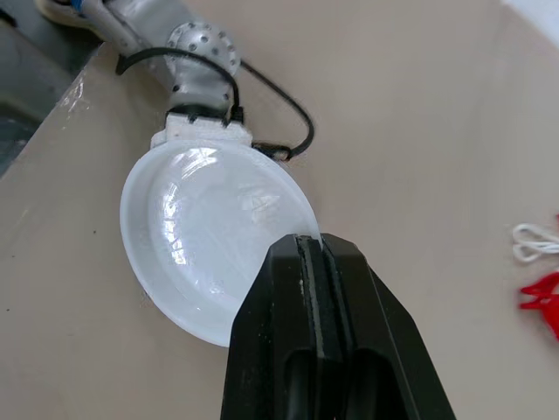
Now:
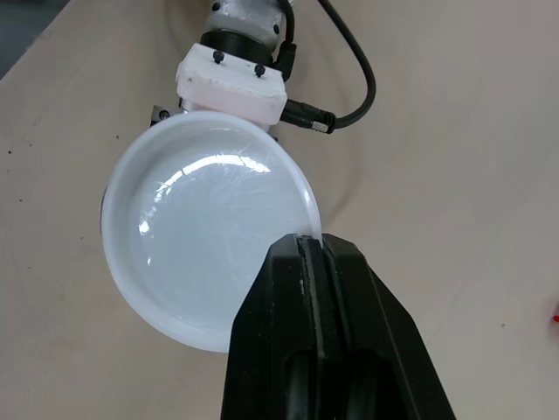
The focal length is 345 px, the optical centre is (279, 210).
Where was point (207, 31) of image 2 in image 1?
[171, 108]
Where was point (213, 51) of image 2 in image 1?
[187, 115]
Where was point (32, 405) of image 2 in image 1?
out of view
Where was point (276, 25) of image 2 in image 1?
[225, 94]
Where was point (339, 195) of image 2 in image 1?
hidden
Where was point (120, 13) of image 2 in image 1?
[90, 109]
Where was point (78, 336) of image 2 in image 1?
out of view
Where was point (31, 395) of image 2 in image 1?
out of view
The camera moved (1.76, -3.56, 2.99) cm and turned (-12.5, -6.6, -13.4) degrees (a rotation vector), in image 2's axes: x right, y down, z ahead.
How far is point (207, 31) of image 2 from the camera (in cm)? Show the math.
In image 1: (171, 108)
Lens distortion: small
Corrected for the turn = (171, 108) rotated by (12.5, 6.6, 13.4) degrees = (242, 3)
Disparity in x = 242 - 207 = 35 px
Pixels from centre = 242 - 279 = -37 px
Depth = (focal length × move right - pixels from centre × move ahead) / disparity = (345 × 1.76 - (-37) × 2.99) / 35 = (607.2 - (-110.63)) / 35 = 717.83 / 35 = 20.5 cm
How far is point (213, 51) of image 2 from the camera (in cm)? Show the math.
In image 1: (187, 115)
Lens distortion: small
Corrected for the turn = (187, 115) rotated by (12.5, 6.6, 13.4) degrees = (257, 15)
Disparity in x = 257 - 213 = 44 px
Pixels from centre = 257 - 279 = -22 px
Depth = (focal length × move right - pixels from centre × move ahead) / disparity = (345 × 1.76 - (-22) × 2.99) / 44 = (607.2 - (-65.78)) / 44 = 672.98 / 44 = 15.3 cm
